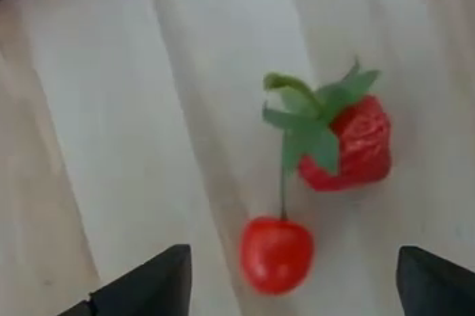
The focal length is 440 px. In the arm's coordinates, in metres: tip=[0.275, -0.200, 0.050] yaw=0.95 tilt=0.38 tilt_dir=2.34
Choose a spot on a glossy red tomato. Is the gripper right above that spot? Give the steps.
Glossy red tomato: pixel (277, 239)
Going straight down, the gripper lands at: (283, 252)
Gap right in the picture: about -0.002 m
Gap up in the picture: about 0.004 m
Picture right, in the arm's axes = (cos(yaw), sin(yaw)) = (cos(0.95), sin(0.95)) = (0.582, 0.813)
Picture up, in the arm's axes = (-sin(yaw), cos(yaw)) = (-0.813, 0.582)
Move = gap right * picture right + gap up * picture up = -0.002 * (0.582, 0.813) + 0.004 * (-0.813, 0.582) = (-0.004, 0.001) m
Target = tip + move = (0.275, -0.200) + (-0.004, 0.001) = (0.271, -0.199) m
Distance to move = sqrt((-0.004)^2 + 0.001^2) = 0.004 m
Lined up (within 0.02 m)? 0.004 < 0.02, so yes
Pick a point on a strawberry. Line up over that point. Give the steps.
Strawberry: pixel (335, 124)
Going straight down, the gripper lands at: (283, 252)
Gap right in the picture: about 0.013 m
Gap up in the picture: about 0.037 m
Picture right, in the arm's axes = (cos(yaw), sin(yaw)) = (cos(0.95), sin(0.95)) = (0.582, 0.813)
Picture up, in the arm's axes = (-sin(yaw), cos(yaw)) = (-0.813, 0.582)
Move = gap right * picture right + gap up * picture up = 0.013 * (0.582, 0.813) + 0.037 * (-0.813, 0.582) = (-0.023, 0.032) m
Target = tip + move = (0.275, -0.200) + (-0.023, 0.032) = (0.252, -0.168) m
Distance to move = sqrt((-0.023)^2 + 0.032^2) = 0.039 m
Lined up before moving (within 0.02 m)? 0.039 >= 0.02, so no
